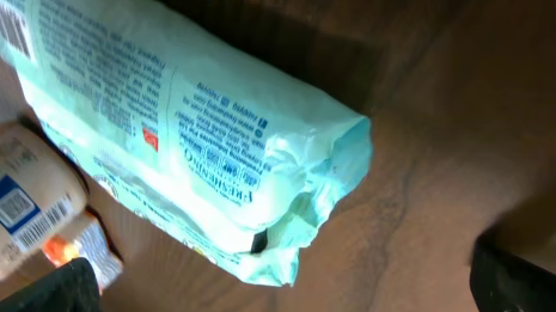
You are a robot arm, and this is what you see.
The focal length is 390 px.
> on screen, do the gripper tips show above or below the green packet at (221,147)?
below
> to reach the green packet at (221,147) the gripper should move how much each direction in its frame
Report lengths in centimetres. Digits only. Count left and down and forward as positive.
(+1.2, -3.6, +0.2)
